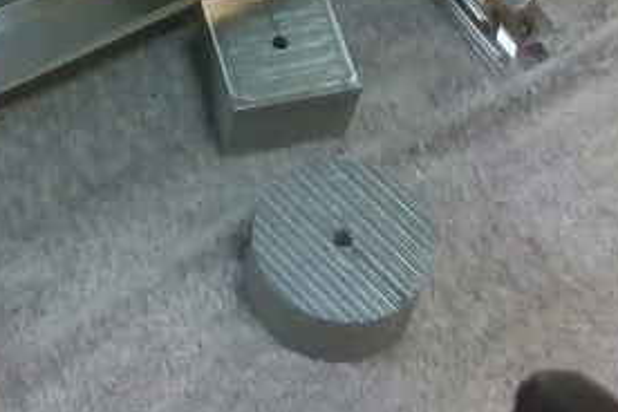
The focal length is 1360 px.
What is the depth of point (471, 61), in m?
0.431
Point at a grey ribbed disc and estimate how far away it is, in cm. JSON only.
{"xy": [339, 258], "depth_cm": 36.4}
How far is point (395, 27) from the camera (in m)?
0.437
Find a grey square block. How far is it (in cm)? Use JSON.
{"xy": [278, 75], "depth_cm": 39.4}
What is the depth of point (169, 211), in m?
0.402
